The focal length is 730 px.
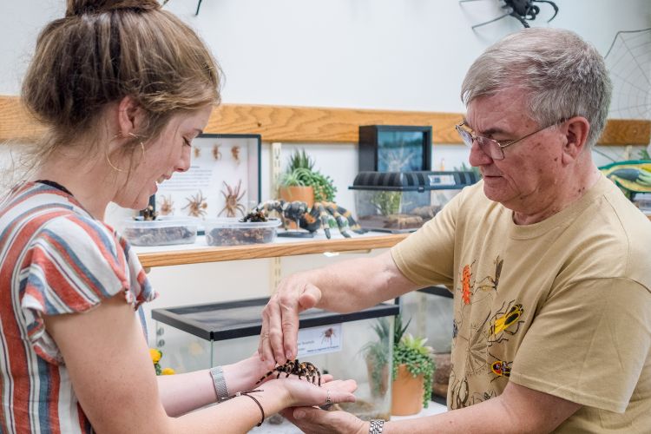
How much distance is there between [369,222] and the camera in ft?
7.56

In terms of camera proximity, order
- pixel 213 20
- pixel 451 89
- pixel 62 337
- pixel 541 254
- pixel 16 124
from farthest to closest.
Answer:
pixel 451 89 → pixel 213 20 → pixel 541 254 → pixel 16 124 → pixel 62 337

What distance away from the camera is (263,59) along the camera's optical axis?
229 cm

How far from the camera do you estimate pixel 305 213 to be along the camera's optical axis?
81.0 inches

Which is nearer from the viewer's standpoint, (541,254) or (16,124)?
(16,124)

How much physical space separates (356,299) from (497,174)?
491mm

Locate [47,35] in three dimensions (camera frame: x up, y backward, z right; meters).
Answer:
(0.25, -0.98, -0.38)

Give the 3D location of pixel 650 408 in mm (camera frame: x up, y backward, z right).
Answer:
(-355, -1348, 603)

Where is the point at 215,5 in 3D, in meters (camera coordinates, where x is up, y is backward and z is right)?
(0.63, -2.18, -0.33)

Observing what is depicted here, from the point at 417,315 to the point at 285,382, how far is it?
1211mm

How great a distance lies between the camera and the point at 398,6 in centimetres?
259

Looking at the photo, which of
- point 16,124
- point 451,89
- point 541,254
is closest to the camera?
point 16,124

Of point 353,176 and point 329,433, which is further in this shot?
point 353,176

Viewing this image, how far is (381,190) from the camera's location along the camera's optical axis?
2.29m

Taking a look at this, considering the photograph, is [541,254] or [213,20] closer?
[541,254]

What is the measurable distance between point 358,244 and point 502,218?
0.60 m

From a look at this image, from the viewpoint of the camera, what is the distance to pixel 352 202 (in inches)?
99.8

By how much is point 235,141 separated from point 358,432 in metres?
1.09

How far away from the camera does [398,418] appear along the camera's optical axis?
2.25 metres

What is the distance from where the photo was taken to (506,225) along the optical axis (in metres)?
1.50

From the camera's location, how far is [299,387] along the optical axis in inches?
55.5

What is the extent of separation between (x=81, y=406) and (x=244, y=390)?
58cm

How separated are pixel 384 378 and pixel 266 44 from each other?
1.10 meters
